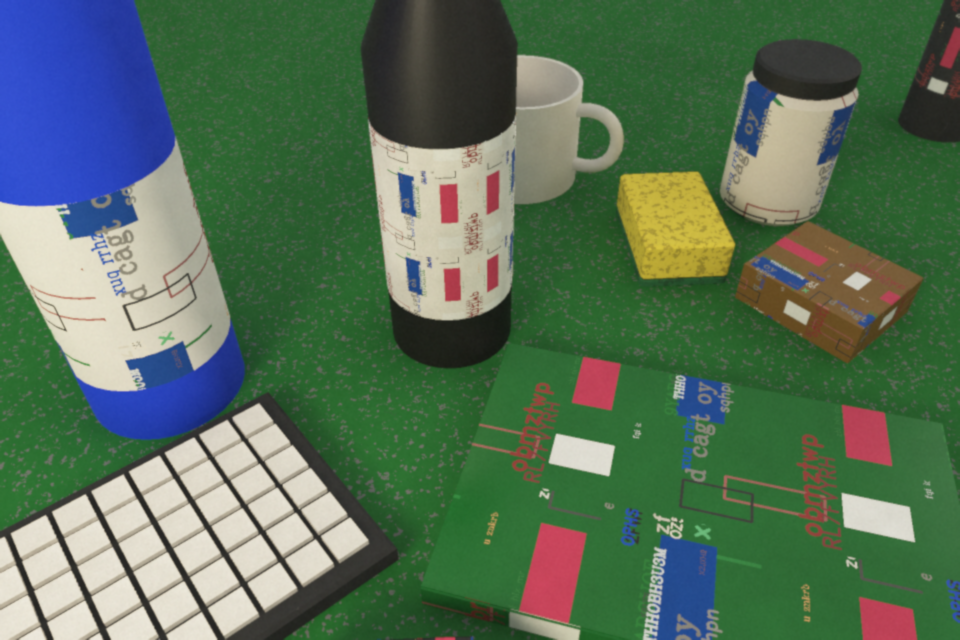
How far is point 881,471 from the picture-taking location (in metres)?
0.392

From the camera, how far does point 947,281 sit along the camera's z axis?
528 mm

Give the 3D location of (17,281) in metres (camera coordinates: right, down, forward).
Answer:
(-0.321, -0.027, 0.537)

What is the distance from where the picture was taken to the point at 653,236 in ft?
1.679

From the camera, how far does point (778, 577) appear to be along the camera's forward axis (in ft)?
1.147

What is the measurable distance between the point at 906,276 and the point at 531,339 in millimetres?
239

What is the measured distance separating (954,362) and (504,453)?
0.945 feet

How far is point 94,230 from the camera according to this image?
1.116ft

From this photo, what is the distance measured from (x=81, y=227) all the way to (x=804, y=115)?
43.7cm

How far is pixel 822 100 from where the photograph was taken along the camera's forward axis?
1.670 feet

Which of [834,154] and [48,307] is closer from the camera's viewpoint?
[48,307]

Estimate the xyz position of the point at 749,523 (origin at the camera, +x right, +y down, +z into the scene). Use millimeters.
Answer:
(129, 98, 371)

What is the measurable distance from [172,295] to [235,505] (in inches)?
4.26

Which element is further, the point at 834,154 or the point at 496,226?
the point at 834,154

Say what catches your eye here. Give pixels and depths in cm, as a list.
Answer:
- box (827,290): 47.6 cm
- jar (789,130): 52.1 cm

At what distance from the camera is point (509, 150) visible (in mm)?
395

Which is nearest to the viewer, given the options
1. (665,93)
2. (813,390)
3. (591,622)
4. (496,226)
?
(591,622)

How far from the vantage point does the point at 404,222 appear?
40.5 cm
